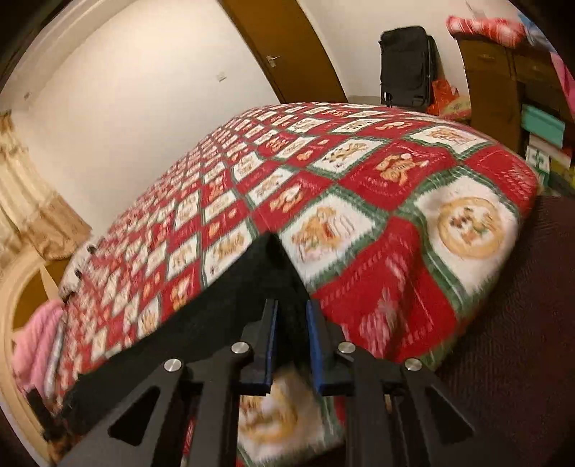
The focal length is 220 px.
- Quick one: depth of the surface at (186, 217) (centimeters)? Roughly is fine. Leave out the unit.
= 50
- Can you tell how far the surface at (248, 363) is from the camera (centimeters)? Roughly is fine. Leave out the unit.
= 7
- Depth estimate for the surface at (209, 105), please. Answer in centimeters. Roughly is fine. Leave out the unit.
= 188
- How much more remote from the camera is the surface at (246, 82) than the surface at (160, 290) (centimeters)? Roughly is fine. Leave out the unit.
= 157
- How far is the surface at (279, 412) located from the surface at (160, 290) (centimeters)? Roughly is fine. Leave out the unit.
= 31
